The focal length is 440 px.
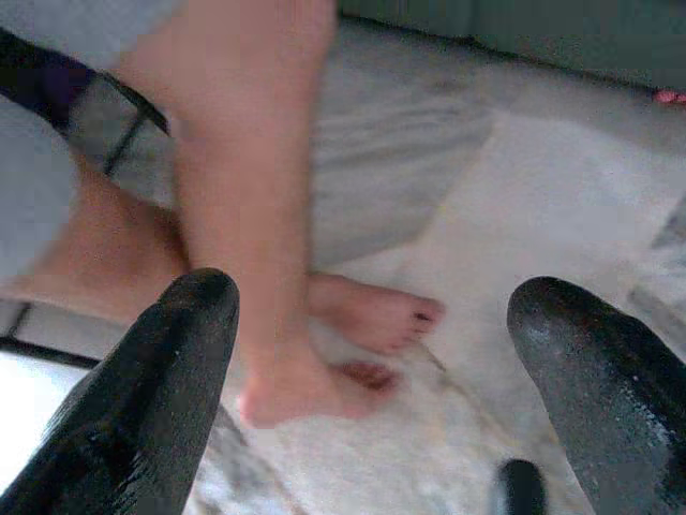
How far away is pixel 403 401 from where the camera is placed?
663 mm

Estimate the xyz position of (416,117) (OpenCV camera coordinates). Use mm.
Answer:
(137, -271, 849)

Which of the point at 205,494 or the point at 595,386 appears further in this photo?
the point at 205,494

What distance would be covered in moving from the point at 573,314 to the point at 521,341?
0.066ft

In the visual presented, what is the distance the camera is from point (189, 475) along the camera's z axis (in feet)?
0.25

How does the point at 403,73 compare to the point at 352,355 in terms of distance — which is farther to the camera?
the point at 403,73

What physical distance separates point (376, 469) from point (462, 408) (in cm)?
15.5

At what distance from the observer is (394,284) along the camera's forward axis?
2.369ft

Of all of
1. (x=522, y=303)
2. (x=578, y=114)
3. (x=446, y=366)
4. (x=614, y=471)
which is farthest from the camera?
(x=578, y=114)

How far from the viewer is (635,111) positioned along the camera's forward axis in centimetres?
81.3

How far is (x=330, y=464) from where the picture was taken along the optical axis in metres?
0.65

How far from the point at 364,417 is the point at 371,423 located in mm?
38

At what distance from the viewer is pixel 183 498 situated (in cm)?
7.7

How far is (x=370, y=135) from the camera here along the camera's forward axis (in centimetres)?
85.3

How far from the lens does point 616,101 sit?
0.82 metres

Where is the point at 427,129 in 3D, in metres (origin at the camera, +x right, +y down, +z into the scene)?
(0.156, -0.245, 0.838)

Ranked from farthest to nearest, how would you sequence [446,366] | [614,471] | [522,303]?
[446,366] → [522,303] → [614,471]

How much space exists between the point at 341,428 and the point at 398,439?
8.8cm

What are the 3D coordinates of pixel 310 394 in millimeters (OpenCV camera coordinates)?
(-44, 170, 540)

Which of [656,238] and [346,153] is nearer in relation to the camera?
[656,238]

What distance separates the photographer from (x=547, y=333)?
0.09 metres

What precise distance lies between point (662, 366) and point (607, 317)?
13 millimetres

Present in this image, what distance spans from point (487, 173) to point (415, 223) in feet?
0.54
